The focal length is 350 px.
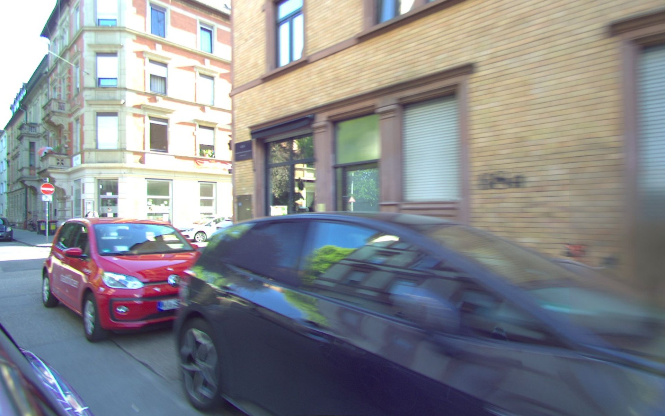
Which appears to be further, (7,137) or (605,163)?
(7,137)

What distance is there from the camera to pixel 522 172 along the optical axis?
4997 millimetres

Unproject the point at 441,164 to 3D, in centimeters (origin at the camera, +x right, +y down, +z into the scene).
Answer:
(200, -73, 604)

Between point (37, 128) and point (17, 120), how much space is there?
38.2 feet

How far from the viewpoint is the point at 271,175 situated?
31.0ft

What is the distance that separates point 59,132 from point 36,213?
9605 millimetres

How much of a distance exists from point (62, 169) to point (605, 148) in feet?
89.0

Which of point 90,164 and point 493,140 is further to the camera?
point 90,164

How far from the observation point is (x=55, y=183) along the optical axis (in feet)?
71.7

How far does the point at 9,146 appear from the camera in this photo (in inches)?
1599

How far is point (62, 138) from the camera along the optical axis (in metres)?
24.0

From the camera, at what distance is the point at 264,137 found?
909 cm

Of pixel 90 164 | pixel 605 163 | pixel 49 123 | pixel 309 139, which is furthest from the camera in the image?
pixel 49 123

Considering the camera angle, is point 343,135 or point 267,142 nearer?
point 343,135

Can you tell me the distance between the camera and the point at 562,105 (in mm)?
4711

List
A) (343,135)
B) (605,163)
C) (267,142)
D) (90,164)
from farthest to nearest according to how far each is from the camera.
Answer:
1. (90,164)
2. (267,142)
3. (343,135)
4. (605,163)

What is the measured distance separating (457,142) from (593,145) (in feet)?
6.15

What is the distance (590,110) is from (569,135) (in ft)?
1.22

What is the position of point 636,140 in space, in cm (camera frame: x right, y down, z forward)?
(374, -78, 418)

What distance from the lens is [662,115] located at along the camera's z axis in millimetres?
4176

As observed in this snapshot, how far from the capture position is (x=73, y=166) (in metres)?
21.6

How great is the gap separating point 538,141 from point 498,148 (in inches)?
20.7

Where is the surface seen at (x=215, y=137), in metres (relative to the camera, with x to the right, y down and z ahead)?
(-7.75, -4.67, 23.89)
